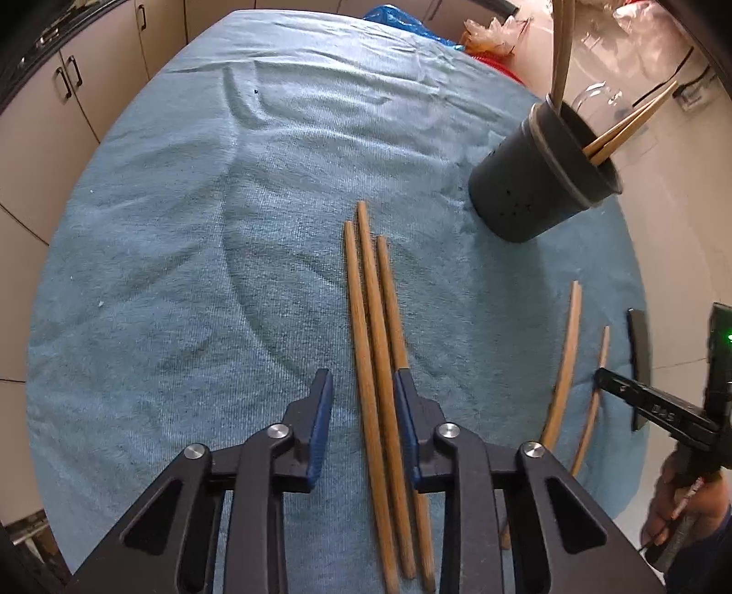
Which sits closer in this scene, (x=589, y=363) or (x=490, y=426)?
(x=490, y=426)

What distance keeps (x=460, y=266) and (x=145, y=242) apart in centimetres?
19.6

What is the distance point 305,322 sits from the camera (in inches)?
5.48

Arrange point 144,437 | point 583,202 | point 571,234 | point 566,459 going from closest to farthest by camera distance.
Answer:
point 144,437
point 583,202
point 566,459
point 571,234

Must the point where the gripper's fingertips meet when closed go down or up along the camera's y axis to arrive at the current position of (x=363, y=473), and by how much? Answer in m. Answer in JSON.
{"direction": "down", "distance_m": 0.053}

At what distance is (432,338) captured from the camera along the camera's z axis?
0.516 feet

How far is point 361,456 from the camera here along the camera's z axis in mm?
130

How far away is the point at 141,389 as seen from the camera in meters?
0.106

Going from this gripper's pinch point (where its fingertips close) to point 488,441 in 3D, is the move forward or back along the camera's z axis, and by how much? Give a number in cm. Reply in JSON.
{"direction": "forward", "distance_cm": 2.0}

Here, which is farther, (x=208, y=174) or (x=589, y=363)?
(x=589, y=363)

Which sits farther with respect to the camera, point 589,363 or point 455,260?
point 589,363

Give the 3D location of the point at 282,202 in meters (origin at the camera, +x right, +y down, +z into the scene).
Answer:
(-0.047, -0.060, 0.152)

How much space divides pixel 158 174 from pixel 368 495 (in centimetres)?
23.1

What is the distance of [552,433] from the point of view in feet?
0.522

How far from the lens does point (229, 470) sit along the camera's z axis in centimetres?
6.2

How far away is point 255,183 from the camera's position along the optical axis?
150 millimetres

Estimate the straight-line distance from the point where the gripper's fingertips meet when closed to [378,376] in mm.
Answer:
13

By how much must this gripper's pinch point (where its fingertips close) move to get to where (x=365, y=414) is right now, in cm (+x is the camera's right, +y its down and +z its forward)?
(0.1, 2.0, 0.2)

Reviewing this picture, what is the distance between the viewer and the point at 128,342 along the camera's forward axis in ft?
0.356

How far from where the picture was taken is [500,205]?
0.565 feet

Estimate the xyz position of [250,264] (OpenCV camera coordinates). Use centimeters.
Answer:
(-6.0, -2.1, 13.8)

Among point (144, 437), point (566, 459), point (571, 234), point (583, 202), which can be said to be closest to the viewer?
point (144, 437)

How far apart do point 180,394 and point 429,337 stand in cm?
13.8

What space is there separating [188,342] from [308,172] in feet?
0.402

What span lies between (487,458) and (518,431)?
0.130m

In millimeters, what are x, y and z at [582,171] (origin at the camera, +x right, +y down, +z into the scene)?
(123, -75, 109)

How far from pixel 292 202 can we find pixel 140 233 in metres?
0.096
